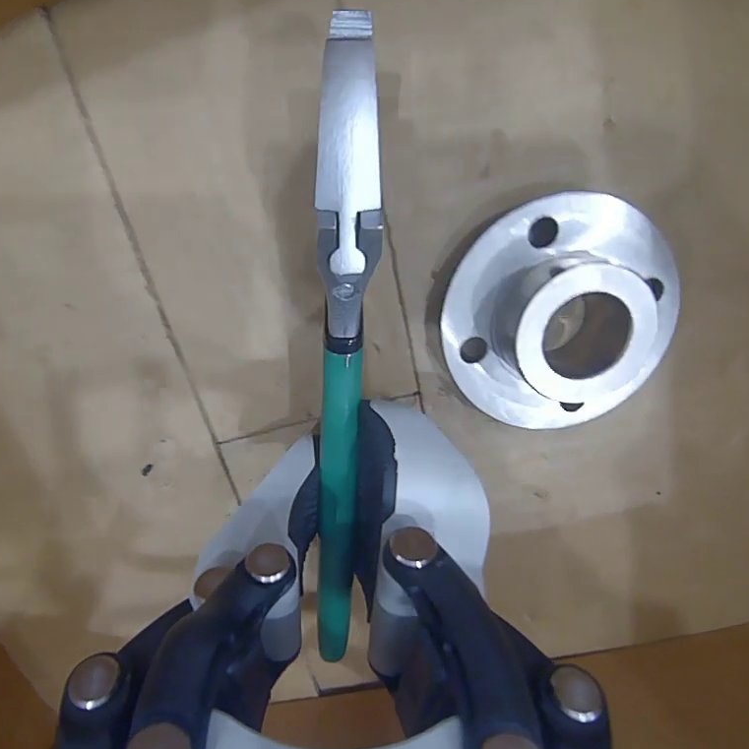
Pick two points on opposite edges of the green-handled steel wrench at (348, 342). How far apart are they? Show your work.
Actual span ≈ 12.0 cm
Edges: (346, 11), (351, 584)
Apparent span = √((351 - 346)² + (584 - 11)²) = 573 px
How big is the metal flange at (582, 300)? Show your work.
Actual span ≈ 5.6 cm
Edges: (448, 365), (672, 257)
Apparent span = √((672 - 448)² + (365 - 257)²) = 249 px
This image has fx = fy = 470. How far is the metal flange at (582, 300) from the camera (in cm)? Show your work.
Depth = focal length × actual span / apparent span = 470 × 5.6 / 249 = 10.6 cm
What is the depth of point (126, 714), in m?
0.07
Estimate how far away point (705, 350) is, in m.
0.12
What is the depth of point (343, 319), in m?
0.10
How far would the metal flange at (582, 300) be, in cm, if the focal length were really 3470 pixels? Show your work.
Depth = focal length × actual span / apparent span = 3470 × 5.6 / 249 = 78.0 cm
